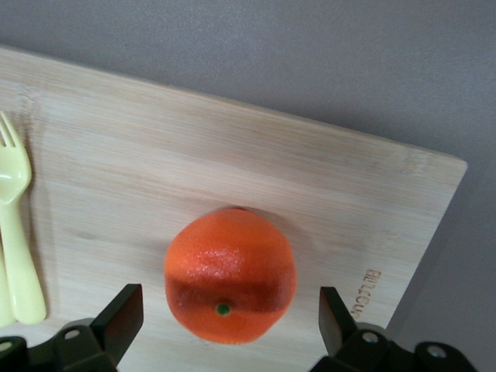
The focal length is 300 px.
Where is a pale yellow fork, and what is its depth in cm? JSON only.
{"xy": [17, 232], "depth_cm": 19.7}
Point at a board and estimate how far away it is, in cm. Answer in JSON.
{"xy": [232, 147], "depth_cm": 17.9}
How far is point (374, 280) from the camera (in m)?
0.207
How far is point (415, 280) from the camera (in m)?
0.219
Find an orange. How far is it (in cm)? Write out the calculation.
Position in the image: (230, 274)
Edge pixels: (181, 324), (276, 229)
Span in the image = sqrt((276 - 181)**2 + (324 - 229)**2) = 134 px
Actual span ~ 7.3 cm
Distance = focal length * actual span / span in the image = 300 * 7.3 / 134 = 16.3 cm
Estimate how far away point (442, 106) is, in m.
0.178
